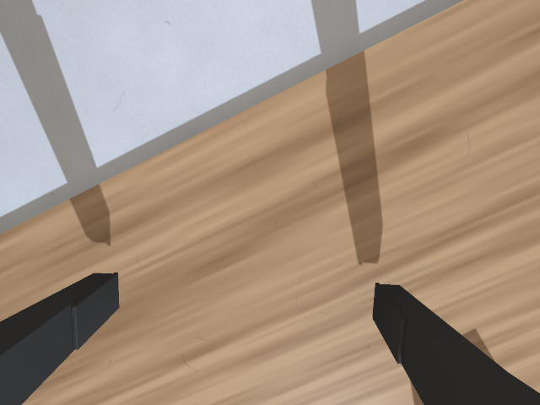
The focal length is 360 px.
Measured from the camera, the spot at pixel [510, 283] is 13.9 centimetres away.
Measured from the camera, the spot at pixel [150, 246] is 14.2 centimetres away.
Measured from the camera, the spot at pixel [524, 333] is 14.3 centimetres away.
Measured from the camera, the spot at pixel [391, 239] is 13.8 centimetres away.
